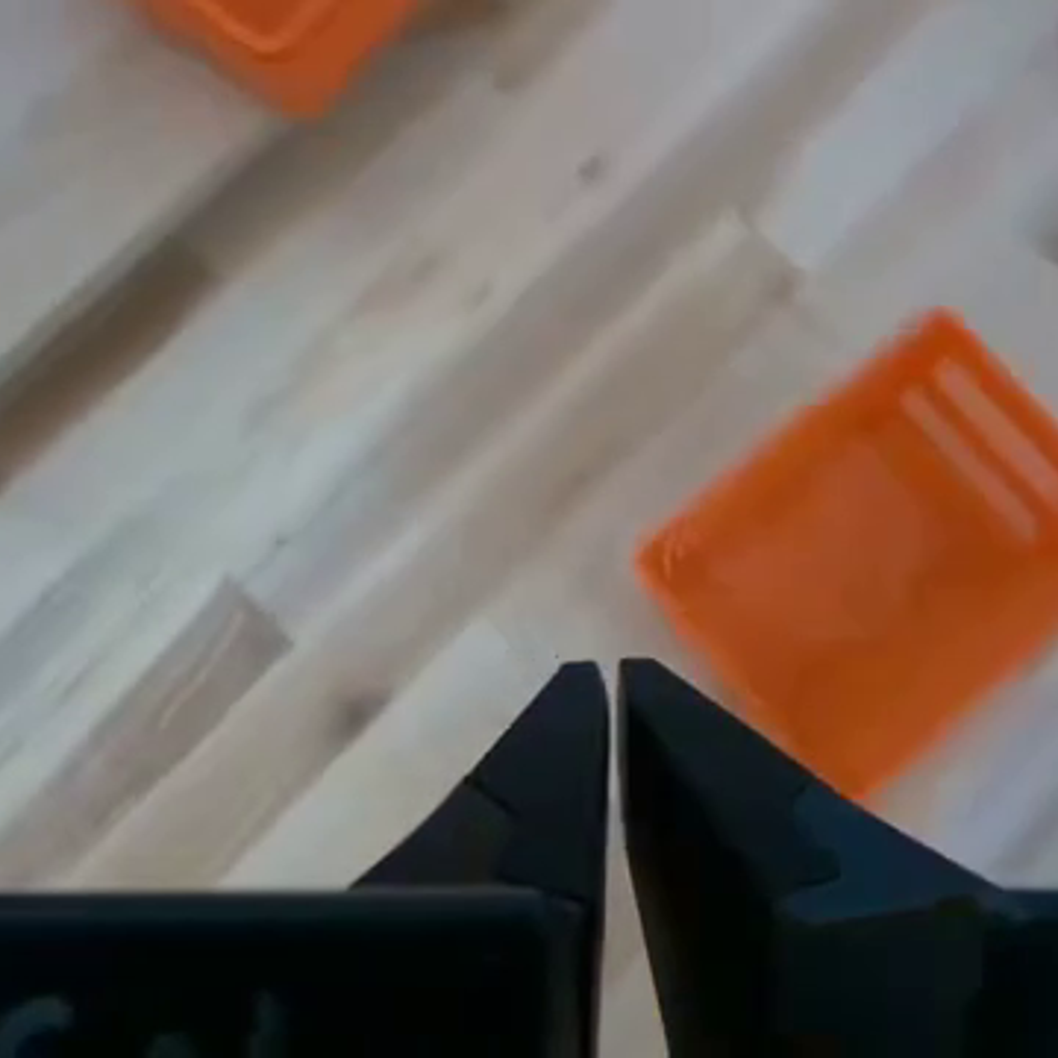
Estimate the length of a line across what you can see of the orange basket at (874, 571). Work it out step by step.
Physical size ≈ 12.4 cm
Edge pixels: (782, 429), (998, 680)
Size in pixels = √((998 - 782)² + (680 - 429)²) = 331 px
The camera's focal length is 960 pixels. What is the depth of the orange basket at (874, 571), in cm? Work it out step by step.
Distance from the camera = focal length · physical size / size in pixels = 960 · 12.4 / 331 = 36.0 cm
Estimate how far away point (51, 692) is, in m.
0.377
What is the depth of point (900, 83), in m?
0.434
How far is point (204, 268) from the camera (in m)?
0.412
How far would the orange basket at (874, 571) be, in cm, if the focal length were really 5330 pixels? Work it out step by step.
Distance from the camera = focal length · physical size / size in pixels = 5330 · 12.4 / 331 = 199.7 cm
